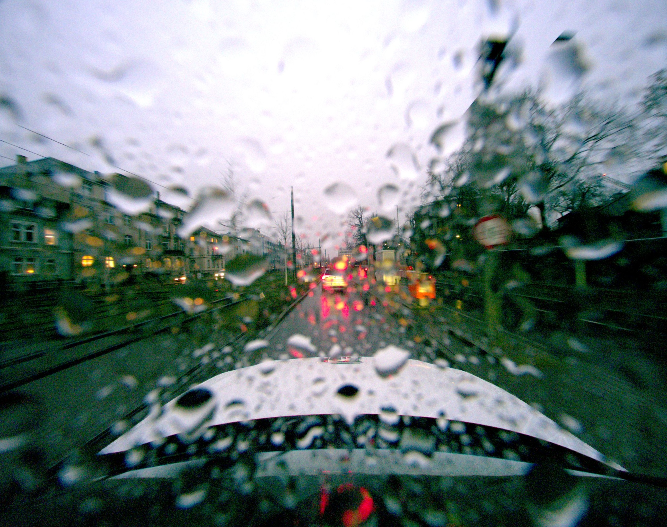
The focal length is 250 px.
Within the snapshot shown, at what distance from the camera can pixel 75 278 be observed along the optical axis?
35.7m

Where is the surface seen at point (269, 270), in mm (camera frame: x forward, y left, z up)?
(69341, 19001, -2405)

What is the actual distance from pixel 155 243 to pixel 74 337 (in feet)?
185

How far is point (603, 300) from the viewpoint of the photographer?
28.0 feet

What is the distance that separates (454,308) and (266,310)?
6.01 m

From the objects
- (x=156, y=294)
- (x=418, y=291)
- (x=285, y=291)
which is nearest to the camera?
(x=156, y=294)

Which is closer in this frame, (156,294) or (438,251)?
(438,251)

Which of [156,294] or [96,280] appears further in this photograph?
[96,280]

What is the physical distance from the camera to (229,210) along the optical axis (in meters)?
9.26

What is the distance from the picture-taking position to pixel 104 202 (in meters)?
40.5

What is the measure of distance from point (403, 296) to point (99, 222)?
167 ft

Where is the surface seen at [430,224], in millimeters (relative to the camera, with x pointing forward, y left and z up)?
(4377, -1610, 660)

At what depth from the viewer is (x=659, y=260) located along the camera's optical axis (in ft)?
28.8

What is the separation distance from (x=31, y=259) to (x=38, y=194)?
12.4 metres

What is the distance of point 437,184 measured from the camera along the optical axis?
4.33 metres

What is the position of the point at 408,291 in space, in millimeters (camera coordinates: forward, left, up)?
(8659, -2440, -1000)

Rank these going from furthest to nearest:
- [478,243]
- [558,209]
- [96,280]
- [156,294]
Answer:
[558,209] → [96,280] → [156,294] → [478,243]

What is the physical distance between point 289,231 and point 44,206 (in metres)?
37.3

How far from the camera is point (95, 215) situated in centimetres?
3938

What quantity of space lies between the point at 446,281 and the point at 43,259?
154 ft

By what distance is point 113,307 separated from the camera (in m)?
11.9

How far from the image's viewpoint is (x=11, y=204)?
92.3 feet

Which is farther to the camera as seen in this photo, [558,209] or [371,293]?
[558,209]
